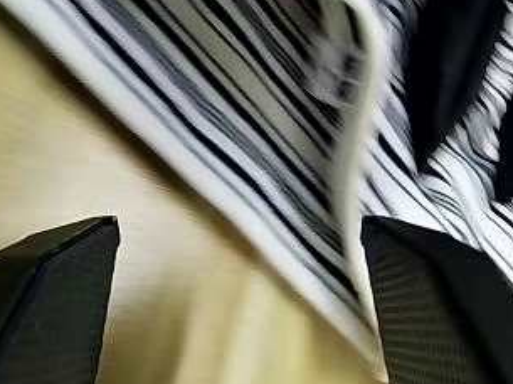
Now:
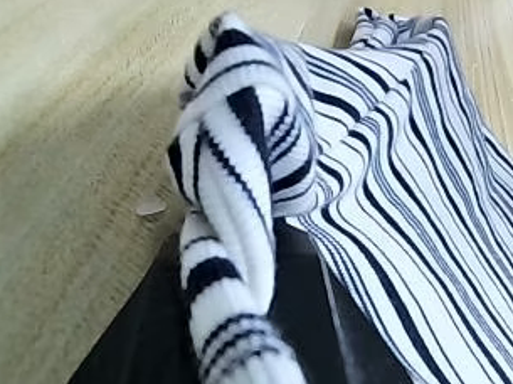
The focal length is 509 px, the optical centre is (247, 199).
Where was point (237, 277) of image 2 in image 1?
moved
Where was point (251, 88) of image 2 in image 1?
moved
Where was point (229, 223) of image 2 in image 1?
moved
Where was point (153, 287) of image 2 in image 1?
on the gripper
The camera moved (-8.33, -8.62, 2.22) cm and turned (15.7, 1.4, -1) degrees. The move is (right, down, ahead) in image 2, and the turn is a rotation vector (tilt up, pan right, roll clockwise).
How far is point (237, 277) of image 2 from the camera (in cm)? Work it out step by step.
Match in image 1: it moved, so can't triangulate
Depth ≈ 6.4 cm
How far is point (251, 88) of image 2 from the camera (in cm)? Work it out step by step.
Match in image 1: it moved, so can't triangulate
Depth ≈ 7.2 cm
